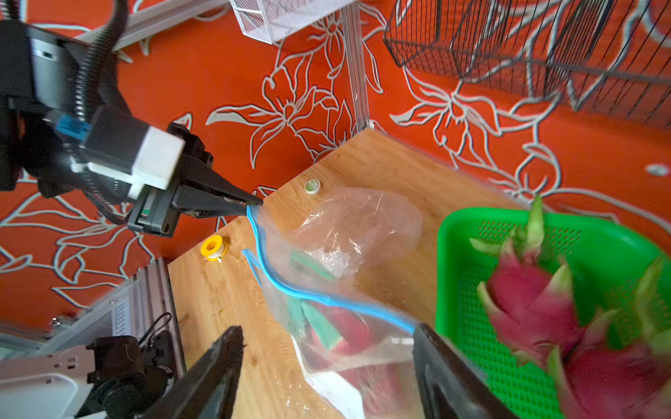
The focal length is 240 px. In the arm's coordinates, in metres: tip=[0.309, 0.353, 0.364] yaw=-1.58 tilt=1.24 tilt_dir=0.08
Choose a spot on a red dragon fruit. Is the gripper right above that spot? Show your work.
Red dragon fruit: at (525, 297)
Where the gripper would land: (391, 416)
Error right in the image ≈ 0.203 m
Error up in the image ≈ 0.109 m
Image right, in the arm's axes = (cos(yaw), sin(yaw)) = (cos(-1.58), sin(-1.58)) = (-0.009, -1.000)
Image up, in the arm's axes = (-sin(yaw), cos(yaw)) = (1.000, -0.009)
Move = error right · image right + error up · image up = 0.203 · (-0.009, -1.000) + 0.109 · (1.000, -0.009) = (0.107, -0.204) m
Goal = tip + move = (0.309, 0.353) + (0.107, -0.204) = (0.416, 0.149) m
Length of the move = √(0.107² + (-0.204)²) = 0.230 m
Lined up (within 0.02 m)? 0.230 ≥ 0.02, so no
